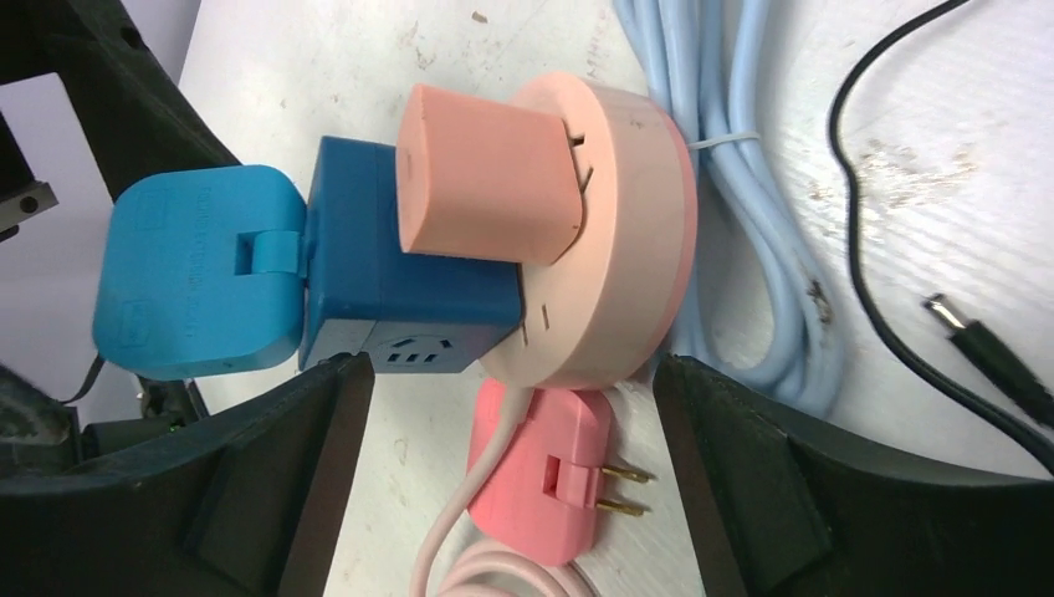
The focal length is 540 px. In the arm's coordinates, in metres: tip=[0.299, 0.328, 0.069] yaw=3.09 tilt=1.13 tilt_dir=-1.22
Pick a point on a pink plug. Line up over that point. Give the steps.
Pink plug: at (536, 504)
Spot straight below the gripper: (535, 363)
Offset right in the picture ≈ -0.028 m
Offset up in the picture ≈ -0.052 m
Picture right, in the arm's axes = (cos(yaw), sin(yaw)) = (cos(3.09), sin(3.09)) = (-0.999, 0.052)
Picture up, in the arm's axes = (-sin(yaw), cos(yaw)) = (-0.052, -0.999)
Move = offset right × picture right + offset up × picture up = -0.028 × (-0.999, 0.052) + (-0.052) × (-0.052, -0.999) = (0.031, 0.050) m
Target = tip + move = (0.299, 0.328) + (0.031, 0.050) = (0.330, 0.378) m
Length of the move = √(0.031² + 0.050²) = 0.059 m
Lined up before the move (within 0.02 m)? 0.059 ≥ 0.02, so no
